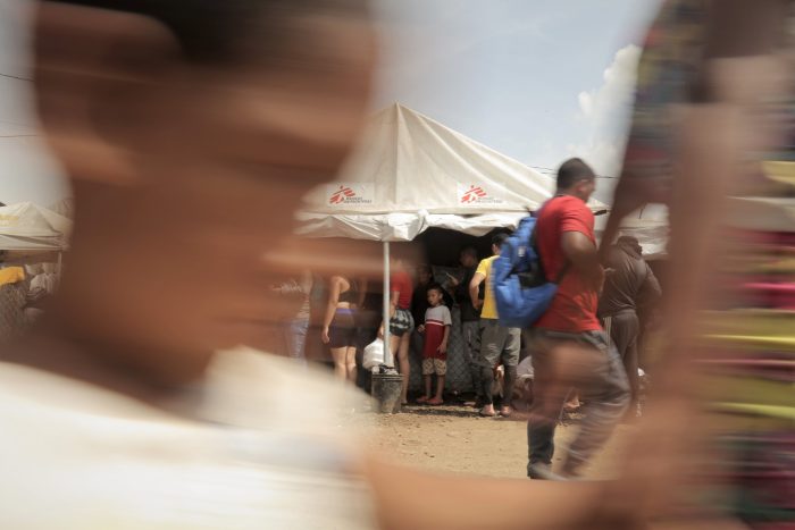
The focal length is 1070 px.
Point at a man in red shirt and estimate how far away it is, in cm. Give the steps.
Location: (572, 330)
Opposite edges: (572, 476), (575, 158)
Apparent span = sqrt((575 - 572)**2 + (476 - 158)**2) = 318 px
True span ~ 142.2 cm
Distance = focal length * true span / apparent span = 1070 * 142.2 / 318 = 478.5 cm
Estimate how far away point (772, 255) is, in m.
3.32
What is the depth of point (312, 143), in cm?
292.1
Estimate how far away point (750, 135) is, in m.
3.17
